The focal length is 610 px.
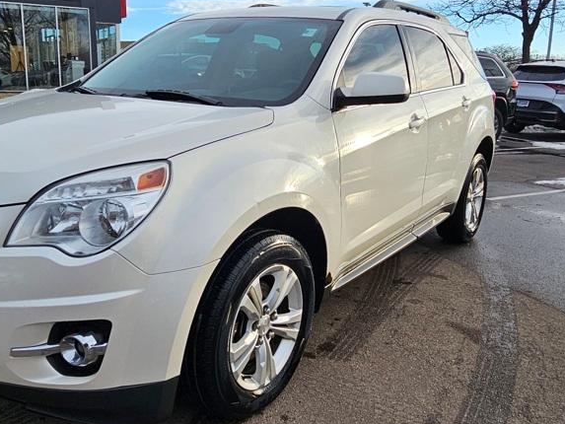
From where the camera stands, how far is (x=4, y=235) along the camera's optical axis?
6.33ft

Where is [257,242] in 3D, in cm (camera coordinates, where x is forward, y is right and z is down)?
(244, -10, 12)

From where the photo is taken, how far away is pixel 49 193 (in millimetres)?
1970

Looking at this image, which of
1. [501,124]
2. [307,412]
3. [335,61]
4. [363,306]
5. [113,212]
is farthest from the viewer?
[501,124]

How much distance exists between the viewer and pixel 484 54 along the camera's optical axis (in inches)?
497

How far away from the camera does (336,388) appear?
2873mm

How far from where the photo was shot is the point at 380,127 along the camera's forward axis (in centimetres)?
332

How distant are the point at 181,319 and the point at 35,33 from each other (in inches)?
953

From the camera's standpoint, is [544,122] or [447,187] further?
[544,122]

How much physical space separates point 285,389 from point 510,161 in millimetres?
9089

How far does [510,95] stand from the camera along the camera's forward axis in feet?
42.8

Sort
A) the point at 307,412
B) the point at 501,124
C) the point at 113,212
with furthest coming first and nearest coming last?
the point at 501,124 → the point at 307,412 → the point at 113,212

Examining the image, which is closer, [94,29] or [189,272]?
[189,272]

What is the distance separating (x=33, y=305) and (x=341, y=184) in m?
1.57

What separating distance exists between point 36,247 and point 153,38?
238 centimetres

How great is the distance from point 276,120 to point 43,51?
78.0 ft

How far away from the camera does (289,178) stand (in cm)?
255

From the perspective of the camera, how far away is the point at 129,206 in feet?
6.59

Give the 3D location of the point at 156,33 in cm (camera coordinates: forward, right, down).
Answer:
(405, -85, -120)

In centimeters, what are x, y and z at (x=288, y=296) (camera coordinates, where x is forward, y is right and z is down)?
(275, 3, 38)

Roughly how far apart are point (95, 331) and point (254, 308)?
74cm

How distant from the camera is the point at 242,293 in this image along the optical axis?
235cm

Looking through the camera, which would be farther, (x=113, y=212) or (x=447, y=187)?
(x=447, y=187)
